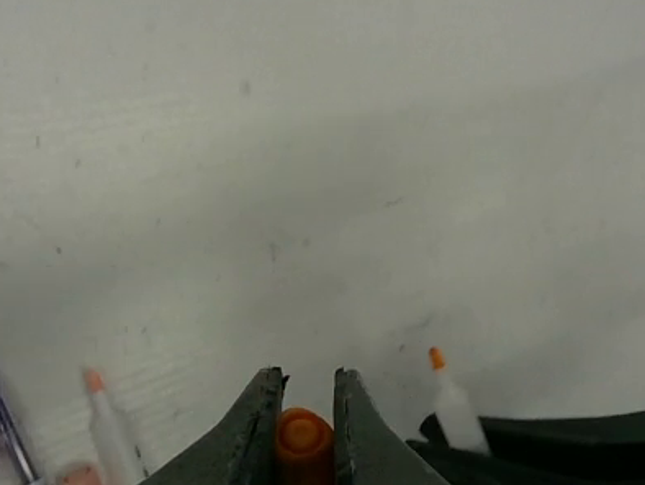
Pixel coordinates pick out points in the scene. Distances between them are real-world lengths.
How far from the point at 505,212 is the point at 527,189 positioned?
0.066 feet

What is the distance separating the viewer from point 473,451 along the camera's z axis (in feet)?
0.732

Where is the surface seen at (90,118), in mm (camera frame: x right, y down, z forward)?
(-81, -43, 228)

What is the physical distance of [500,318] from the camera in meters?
0.318

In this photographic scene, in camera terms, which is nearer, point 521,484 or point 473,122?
point 521,484

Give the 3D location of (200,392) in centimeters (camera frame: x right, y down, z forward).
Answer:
(-4.7, 5.8, 24.6)

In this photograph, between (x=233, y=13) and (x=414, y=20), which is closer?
(x=233, y=13)

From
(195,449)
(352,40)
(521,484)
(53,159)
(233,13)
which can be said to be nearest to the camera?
(195,449)

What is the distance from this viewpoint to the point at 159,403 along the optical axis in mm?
239

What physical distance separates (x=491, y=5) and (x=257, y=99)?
0.136 metres

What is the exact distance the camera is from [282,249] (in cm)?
26.2

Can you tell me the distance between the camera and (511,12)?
1.051 feet

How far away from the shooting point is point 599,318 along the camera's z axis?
1.161 feet

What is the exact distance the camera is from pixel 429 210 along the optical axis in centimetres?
29.7

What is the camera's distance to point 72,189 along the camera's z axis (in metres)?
0.225

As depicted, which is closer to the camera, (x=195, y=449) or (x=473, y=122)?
(x=195, y=449)

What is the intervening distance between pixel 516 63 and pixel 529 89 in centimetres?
1.5

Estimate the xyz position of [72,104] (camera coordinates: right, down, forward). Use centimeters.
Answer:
(-8.6, -4.7, 22.5)

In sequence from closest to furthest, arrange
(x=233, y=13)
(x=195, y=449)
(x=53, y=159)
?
1. (x=195, y=449)
2. (x=53, y=159)
3. (x=233, y=13)

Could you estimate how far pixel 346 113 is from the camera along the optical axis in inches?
10.87

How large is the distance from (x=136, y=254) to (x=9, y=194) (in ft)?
0.150

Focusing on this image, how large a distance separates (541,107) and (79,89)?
0.736 feet

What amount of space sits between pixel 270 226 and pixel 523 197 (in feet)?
0.462
